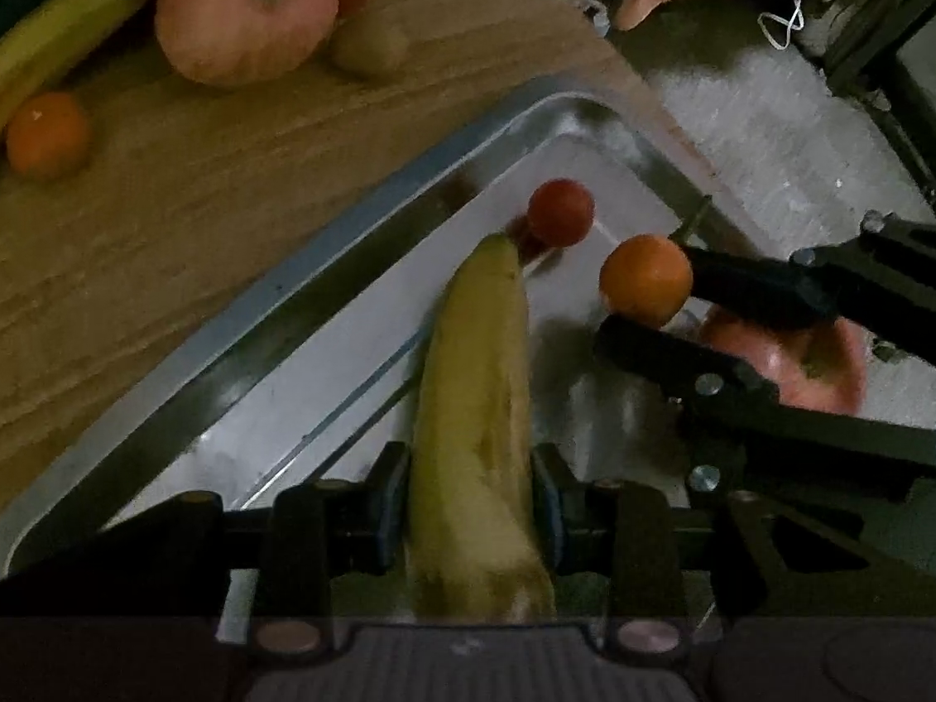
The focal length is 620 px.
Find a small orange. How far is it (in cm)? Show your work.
Location: (645, 279)
Edge pixels: (617, 313), (676, 245)
Apparent size = √((676 - 617)² + (313 - 245)²) = 90 px
Real size ≈ 2.7 cm
Depth = focal length · real size / apparent size = 620 · 2.7 / 90 = 18.6 cm
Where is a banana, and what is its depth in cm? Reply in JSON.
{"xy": [475, 563], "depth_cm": 11.0}
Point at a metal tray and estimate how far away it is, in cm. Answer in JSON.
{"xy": [296, 384], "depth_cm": 17.9}
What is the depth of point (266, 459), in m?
0.169
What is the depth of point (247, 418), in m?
0.171
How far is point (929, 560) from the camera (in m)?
0.084
